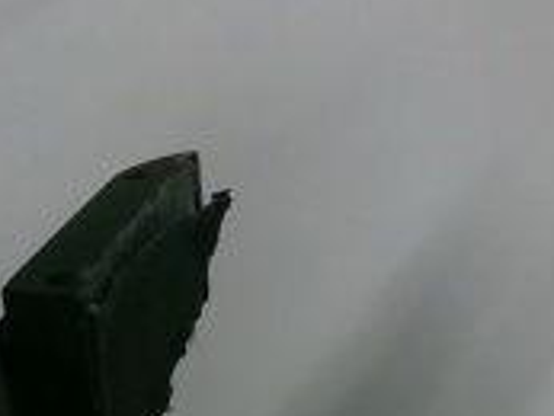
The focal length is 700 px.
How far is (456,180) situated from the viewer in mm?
191

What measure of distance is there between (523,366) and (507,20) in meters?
0.115

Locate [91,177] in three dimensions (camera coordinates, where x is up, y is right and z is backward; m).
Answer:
(0.008, -0.047, -0.190)

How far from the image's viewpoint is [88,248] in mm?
76

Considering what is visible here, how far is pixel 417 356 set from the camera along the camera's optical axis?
0.168 meters

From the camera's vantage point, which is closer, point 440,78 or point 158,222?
point 158,222

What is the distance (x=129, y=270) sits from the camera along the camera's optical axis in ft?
0.252

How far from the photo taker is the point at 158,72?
20.6 centimetres

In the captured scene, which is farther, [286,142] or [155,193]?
[286,142]

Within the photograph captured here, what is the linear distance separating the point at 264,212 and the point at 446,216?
0.049 meters

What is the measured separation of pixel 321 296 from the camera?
0.575ft

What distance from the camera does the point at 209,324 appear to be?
172mm

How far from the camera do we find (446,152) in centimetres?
19.5

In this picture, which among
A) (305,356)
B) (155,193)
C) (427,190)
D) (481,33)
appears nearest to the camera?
(155,193)

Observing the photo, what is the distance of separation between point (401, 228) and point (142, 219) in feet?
0.366

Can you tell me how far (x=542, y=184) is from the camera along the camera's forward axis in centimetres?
19.0

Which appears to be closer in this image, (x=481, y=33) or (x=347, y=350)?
(x=347, y=350)

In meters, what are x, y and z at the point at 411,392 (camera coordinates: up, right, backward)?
(-0.043, 0.032, -0.165)

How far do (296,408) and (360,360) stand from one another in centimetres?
1.9

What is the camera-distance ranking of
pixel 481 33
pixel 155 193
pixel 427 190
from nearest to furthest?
pixel 155 193
pixel 427 190
pixel 481 33

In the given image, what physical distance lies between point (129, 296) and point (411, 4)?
174 millimetres

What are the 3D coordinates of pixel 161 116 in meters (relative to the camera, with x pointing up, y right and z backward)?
(0.026, -0.031, -0.199)

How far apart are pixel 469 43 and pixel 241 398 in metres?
0.128
